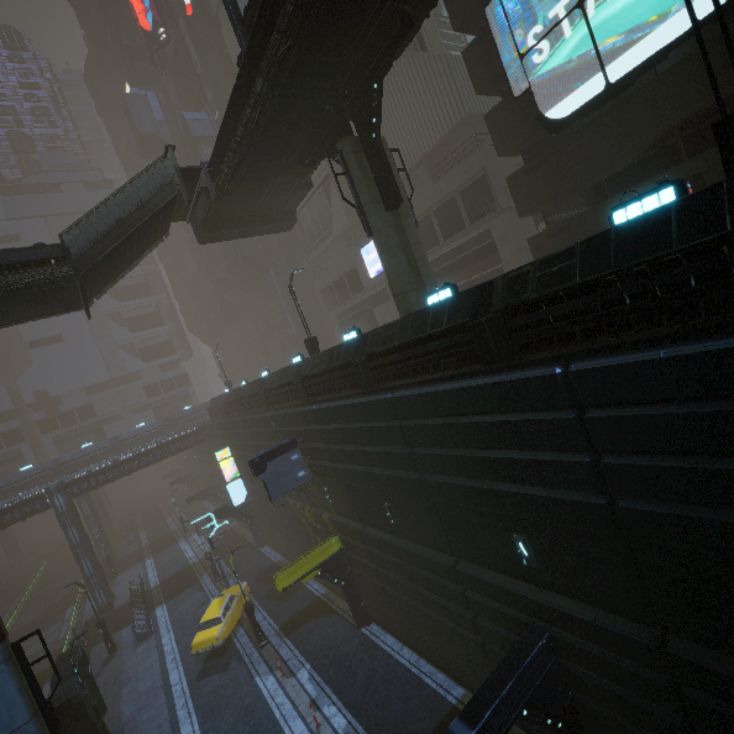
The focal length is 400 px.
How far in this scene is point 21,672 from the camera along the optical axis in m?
12.8

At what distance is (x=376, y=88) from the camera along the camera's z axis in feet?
45.2

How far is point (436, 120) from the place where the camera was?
25216 millimetres

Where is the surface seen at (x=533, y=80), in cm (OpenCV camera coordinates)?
(674, -1158, 1570)

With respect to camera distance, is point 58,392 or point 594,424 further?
point 58,392

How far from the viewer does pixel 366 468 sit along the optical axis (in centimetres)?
1567

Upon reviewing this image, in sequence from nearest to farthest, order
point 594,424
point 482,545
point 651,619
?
point 594,424 → point 651,619 → point 482,545

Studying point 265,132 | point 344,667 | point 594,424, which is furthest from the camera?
point 344,667

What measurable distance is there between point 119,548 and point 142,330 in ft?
129

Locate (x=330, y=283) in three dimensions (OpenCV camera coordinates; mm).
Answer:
(-3763, -8783, 41561)

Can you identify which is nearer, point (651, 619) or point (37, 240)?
point (651, 619)

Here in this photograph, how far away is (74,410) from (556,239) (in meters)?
78.4

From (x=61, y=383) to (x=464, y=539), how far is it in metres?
77.9

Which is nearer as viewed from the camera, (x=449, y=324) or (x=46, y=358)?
(x=449, y=324)

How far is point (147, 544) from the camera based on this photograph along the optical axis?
50.5 metres

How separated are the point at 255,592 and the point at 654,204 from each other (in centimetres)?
3156

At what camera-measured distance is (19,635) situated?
4041 centimetres

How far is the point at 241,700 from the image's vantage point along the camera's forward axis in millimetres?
19151

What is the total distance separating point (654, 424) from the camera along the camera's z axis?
6.57 metres

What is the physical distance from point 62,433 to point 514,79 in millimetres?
79629

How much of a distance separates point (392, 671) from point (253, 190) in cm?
2367

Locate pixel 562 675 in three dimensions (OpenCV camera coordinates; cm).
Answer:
(515, 807, 1031)

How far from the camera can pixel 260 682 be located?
778 inches
